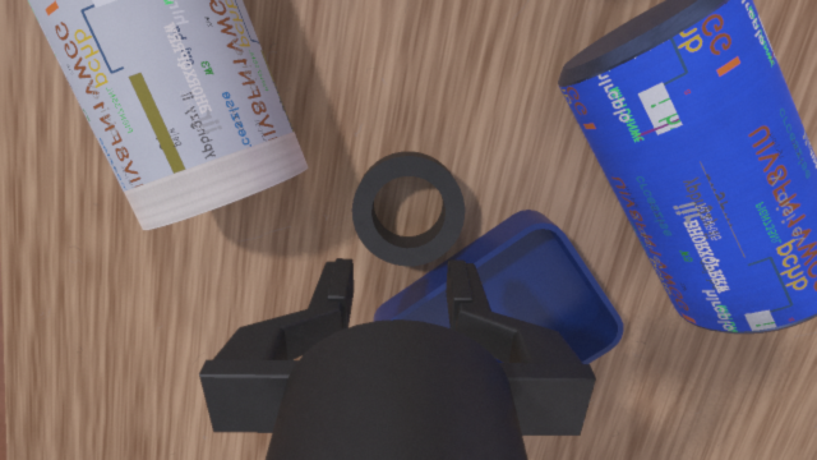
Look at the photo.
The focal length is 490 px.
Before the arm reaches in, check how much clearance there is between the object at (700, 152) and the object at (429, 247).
0.054 m

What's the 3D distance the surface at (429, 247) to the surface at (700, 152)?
0.108 m

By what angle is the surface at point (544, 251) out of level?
0 degrees

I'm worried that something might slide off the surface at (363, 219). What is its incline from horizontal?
0 degrees

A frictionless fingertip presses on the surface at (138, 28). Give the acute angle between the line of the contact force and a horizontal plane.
76 degrees

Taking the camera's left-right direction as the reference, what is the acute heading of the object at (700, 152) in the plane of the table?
58 degrees

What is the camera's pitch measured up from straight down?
15 degrees

